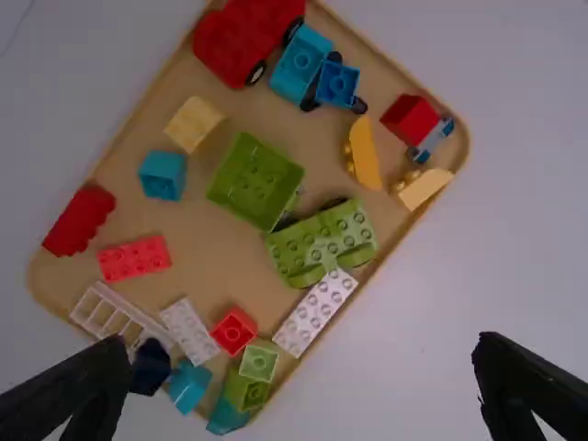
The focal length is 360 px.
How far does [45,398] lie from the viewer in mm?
65

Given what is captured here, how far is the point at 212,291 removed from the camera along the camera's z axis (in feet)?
1.14

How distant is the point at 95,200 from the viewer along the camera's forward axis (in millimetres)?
311

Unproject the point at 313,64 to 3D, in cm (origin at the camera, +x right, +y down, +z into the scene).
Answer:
(1.0, -13.4, 30.0)

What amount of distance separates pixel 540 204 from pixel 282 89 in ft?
0.88

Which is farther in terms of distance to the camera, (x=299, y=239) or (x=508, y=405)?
(x=299, y=239)

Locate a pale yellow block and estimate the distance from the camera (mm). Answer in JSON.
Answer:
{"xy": [193, 123], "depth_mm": 312}

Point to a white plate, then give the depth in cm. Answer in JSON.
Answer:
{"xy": [315, 310], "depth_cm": 34.1}

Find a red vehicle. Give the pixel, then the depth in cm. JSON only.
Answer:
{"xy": [241, 40], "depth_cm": 29.5}

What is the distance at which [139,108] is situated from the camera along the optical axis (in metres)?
0.32

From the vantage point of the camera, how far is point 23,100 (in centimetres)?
33.1

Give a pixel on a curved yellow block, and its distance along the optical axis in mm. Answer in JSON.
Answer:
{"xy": [363, 157], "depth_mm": 304}

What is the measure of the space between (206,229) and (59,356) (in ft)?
0.67

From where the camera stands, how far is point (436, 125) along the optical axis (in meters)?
0.31

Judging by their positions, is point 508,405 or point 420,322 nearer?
point 508,405

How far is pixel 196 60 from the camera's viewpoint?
1.053 ft

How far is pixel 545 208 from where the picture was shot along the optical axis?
1.124 feet

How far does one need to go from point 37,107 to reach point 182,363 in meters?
0.28

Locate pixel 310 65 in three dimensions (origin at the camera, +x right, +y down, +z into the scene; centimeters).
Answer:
(0.8, -13.3, 30.0)

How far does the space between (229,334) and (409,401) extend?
0.650 feet
